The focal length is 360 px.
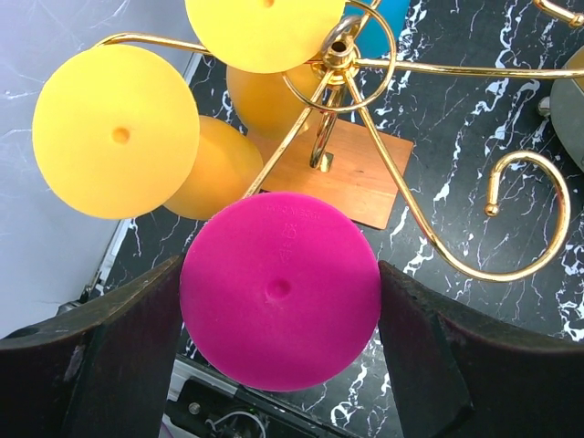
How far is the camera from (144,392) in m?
0.102

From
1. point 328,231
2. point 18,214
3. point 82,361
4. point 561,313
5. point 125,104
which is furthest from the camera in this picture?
point 561,313

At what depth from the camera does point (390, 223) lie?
47.7cm

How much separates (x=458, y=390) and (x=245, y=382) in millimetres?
80

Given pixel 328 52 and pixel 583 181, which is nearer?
pixel 328 52

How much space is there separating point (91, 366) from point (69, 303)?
1.730ft

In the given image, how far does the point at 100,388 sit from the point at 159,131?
105 millimetres

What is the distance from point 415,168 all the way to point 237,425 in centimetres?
40.1

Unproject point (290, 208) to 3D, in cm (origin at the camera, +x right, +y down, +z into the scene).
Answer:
(0.2, -0.5, 12.9)

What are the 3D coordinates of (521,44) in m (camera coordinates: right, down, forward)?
(0.315, -0.236, 0.471)

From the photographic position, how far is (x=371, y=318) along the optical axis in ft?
0.428

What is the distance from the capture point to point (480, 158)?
0.470 metres

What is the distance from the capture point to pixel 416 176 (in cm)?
47.6

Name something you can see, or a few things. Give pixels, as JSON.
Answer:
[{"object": "wine glass rack", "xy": [339, 64]}]

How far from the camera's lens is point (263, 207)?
12.8 cm

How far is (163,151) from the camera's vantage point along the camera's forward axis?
152 millimetres

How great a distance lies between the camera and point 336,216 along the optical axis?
0.425 feet

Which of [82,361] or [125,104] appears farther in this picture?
[125,104]
